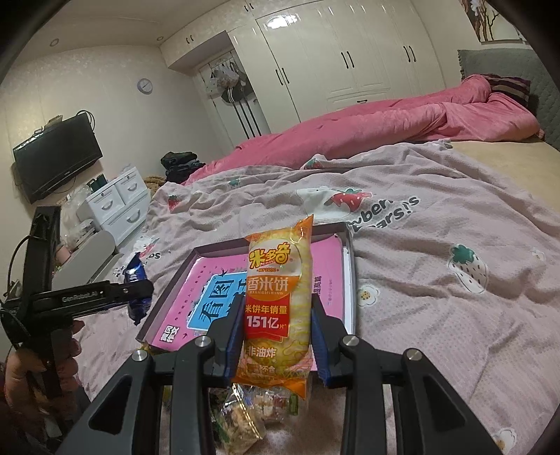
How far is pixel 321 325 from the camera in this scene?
0.090 meters

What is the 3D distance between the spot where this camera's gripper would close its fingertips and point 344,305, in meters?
0.130

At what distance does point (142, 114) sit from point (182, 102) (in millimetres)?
827

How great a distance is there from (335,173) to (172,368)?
48.1cm

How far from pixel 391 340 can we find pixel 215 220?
47.5 centimetres

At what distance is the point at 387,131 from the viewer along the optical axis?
1.940ft

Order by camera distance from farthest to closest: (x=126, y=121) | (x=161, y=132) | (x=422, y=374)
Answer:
1. (x=161, y=132)
2. (x=126, y=121)
3. (x=422, y=374)

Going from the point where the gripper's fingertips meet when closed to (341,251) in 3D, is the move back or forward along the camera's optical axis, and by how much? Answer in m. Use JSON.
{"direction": "forward", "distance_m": 0.169}

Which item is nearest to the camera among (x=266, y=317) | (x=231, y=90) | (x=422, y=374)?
(x=422, y=374)

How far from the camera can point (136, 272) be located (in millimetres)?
199

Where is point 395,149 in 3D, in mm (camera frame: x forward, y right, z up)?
(449, 301, 242)

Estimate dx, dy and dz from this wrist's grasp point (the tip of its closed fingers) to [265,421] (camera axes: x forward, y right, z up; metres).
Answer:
(0.008, -0.011, -0.115)

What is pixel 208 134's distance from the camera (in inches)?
111.02

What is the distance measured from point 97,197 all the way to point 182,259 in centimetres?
121.7

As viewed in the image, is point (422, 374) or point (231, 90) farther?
point (231, 90)

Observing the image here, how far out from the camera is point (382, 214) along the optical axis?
30.9 centimetres

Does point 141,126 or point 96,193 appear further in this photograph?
point 141,126

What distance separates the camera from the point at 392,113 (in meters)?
0.611

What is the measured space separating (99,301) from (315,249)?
287mm

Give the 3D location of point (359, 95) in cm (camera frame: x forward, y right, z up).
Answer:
(188.6, 94.3, 171.4)

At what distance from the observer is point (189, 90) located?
239.4 cm

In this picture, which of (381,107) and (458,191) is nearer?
(458,191)

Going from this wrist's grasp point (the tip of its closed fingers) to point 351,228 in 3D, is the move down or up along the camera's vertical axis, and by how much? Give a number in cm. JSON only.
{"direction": "up", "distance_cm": 6.3}

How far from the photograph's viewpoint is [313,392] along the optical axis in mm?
163

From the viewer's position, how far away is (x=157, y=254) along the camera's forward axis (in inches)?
19.28

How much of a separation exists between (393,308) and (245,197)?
462 millimetres

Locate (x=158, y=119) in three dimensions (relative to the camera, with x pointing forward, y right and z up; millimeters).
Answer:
(1911, -1387, 1467)
